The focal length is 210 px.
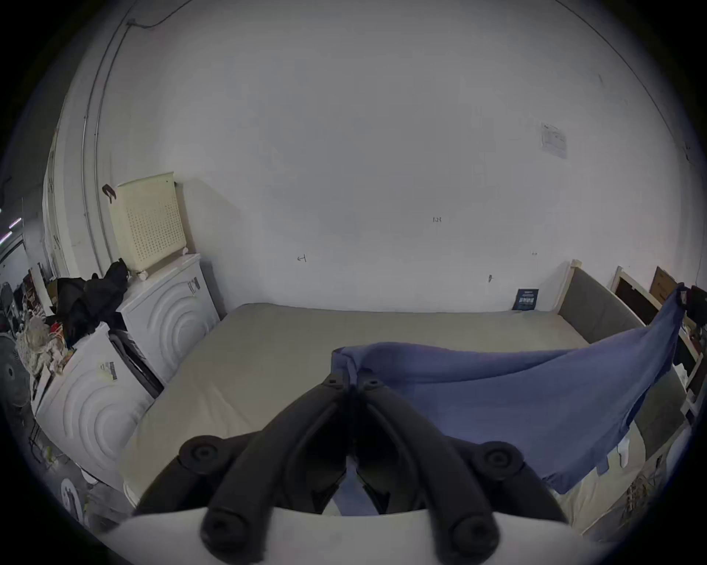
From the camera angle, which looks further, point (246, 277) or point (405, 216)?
point (246, 277)

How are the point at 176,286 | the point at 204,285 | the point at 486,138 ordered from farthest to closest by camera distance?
the point at 204,285 → the point at 176,286 → the point at 486,138

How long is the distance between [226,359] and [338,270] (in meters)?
0.666

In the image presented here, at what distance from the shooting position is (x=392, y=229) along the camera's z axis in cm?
90.4

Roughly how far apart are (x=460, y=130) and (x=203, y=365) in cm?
147.7

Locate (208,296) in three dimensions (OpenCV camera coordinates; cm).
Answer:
(-85.4, 7.6, 103.3)

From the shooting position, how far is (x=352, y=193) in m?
0.849

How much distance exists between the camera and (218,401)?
55.6 centimetres

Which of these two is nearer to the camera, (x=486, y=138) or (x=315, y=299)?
(x=486, y=138)

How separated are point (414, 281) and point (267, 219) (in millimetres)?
793

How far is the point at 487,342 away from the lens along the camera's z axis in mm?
791

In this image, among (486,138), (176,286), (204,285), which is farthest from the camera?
(204,285)

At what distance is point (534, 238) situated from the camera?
81.8 cm

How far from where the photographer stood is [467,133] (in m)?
0.657

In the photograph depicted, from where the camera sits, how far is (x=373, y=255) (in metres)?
0.971

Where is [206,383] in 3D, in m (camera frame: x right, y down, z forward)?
(-0.567, 0.387, 0.612)

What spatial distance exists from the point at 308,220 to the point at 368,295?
47.6 centimetres

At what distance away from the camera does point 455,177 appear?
0.760 metres

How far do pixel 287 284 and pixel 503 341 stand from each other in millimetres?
1124

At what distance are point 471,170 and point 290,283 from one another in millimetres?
1048

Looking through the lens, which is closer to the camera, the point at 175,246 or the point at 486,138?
the point at 486,138

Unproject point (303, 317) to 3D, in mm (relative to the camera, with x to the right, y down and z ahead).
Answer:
(-250, 173, 1016)

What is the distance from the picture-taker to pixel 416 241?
3.005 feet
